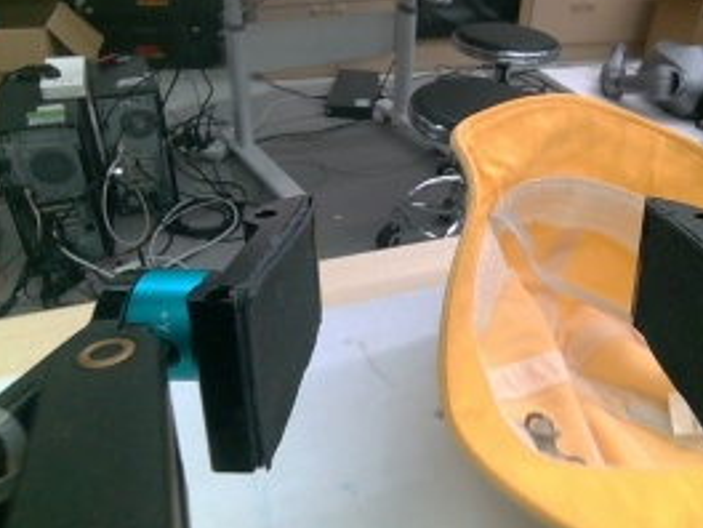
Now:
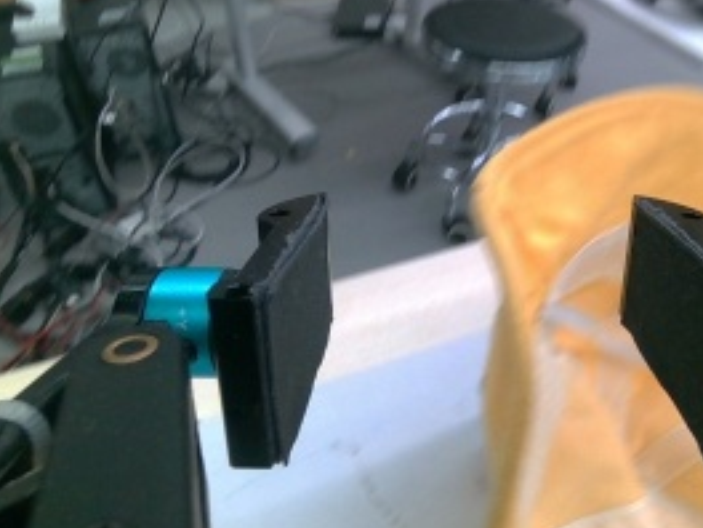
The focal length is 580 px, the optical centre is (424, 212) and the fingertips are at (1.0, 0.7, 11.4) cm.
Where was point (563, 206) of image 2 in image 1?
[504, 155]
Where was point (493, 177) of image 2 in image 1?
[462, 135]
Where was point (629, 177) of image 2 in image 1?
[548, 145]
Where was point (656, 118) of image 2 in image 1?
[565, 110]
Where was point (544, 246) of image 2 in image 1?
[492, 173]
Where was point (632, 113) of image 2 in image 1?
[551, 105]
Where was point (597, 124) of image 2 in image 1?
[528, 109]
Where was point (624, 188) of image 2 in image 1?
[545, 151]
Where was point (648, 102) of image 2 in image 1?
[564, 100]
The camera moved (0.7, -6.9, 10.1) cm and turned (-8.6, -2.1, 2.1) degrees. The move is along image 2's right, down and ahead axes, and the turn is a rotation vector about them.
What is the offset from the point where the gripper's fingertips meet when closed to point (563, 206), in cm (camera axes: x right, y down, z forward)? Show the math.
Same point in image 1: (504, 155)
Lens distortion: small
Without the rotation = (504, 155) rotated by (8.6, 2.1, -2.1) degrees = (524, 61)
Parallax in y = 61 - 206 = -145 px
Pixels from centre = 61 - 212 = -151 px
Depth = (focal length · move down - pixels from centre · move ahead) / parallax = (580 · (-6.9) - (-151) · 10.1) / (-145) = (-4002 - (-1525.1)) / (-145) = -2476.9 / (-145) = 17.1 cm
Right of the camera = (x - centre x) · depth / focal length = (563 - 424) · 17.1 / 580 = 4.1 cm
Down from the camera = (y - centre y) · depth / focal length = (206 - 212) · 17.1 / 580 = -0.2 cm
From the fingertips = (right, down, depth) - fingertips = (4.1, -0.2, 17.1) - (1.0, 0.7, 11.4) = (3.1, -0.9, 5.7) cm
Between the fingers? no
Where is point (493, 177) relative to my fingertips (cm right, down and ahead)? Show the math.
Same point in image 1: (462, 135)
Lens distortion: small
Without the rotation = (462, 135) rotated by (8.6, 2.1, -2.1) degrees = (480, 42)
Parallax in y = 42 - 177 = -135 px
Pixels from centre = 42 - 212 = -170 px
Depth = (focal length · move down - pixels from centre · move ahead) / parallax = (580 · (-6.9) - (-170) · 10.1) / (-135) = (-4002 - (-1717)) / (-135) = -2285 / (-135) = 16.9 cm
Right of the camera = (x - centre x) · depth / focal length = (493 - 424) · 16.9 / 580 = 2.0 cm
Down from the camera = (y - centre y) · depth / focal length = (177 - 212) · 16.9 / 580 = -1.0 cm
From the fingertips = (right, down, depth) - fingertips = (2.0, -1.0, 16.9) - (1.0, 0.7, 11.4) = (1.0, -1.7, 5.5) cm
Between the fingers? no
